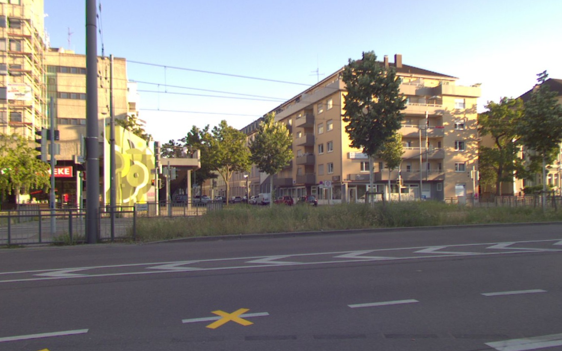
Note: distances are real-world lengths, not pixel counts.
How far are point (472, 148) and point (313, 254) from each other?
2167 inches

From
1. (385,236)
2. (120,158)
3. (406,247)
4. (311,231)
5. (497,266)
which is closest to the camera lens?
(497,266)

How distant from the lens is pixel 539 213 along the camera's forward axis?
17137 mm

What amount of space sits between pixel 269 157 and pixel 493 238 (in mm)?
16647

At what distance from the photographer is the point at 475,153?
58317mm

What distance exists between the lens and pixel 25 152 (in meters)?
34.4

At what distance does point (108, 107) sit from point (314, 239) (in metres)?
55.8

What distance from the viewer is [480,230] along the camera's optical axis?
1377cm

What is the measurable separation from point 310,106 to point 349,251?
53.9m

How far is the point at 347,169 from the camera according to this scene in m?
53.3

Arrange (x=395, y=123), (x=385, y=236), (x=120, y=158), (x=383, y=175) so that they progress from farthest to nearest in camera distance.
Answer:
(x=383, y=175), (x=120, y=158), (x=395, y=123), (x=385, y=236)

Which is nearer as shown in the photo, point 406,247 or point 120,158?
point 406,247

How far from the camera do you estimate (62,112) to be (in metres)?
58.3

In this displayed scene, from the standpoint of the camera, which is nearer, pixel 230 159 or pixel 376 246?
pixel 376 246

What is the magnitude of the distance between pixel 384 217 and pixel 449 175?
45.3 metres

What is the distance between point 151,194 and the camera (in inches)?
1664

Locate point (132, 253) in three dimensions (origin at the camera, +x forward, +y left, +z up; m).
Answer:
(9.64, 3.42, -1.75)

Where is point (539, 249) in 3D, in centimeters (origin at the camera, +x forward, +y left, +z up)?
(973, -577, -162)

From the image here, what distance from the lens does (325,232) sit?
12.9 metres

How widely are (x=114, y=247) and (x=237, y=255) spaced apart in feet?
11.9

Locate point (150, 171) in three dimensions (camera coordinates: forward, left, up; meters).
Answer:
(38.16, 11.80, 0.37)

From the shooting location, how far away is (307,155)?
60616mm

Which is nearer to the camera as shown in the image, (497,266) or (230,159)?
(497,266)
